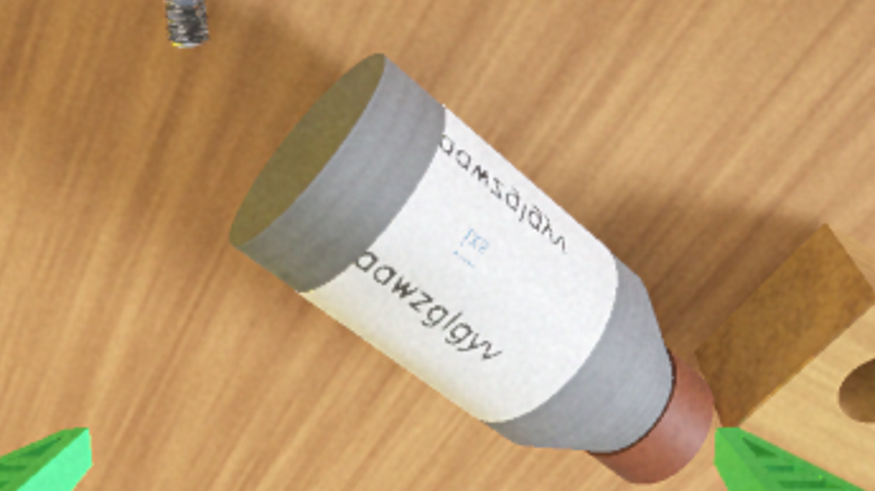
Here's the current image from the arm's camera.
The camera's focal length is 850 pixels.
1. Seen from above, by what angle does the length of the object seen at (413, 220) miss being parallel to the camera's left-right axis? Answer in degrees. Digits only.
43
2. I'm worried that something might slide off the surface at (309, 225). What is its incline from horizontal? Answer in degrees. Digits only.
1
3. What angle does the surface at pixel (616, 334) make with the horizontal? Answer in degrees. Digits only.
50
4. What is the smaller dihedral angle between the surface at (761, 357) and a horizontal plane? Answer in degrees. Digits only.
90
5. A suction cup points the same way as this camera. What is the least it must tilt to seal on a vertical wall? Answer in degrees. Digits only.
56
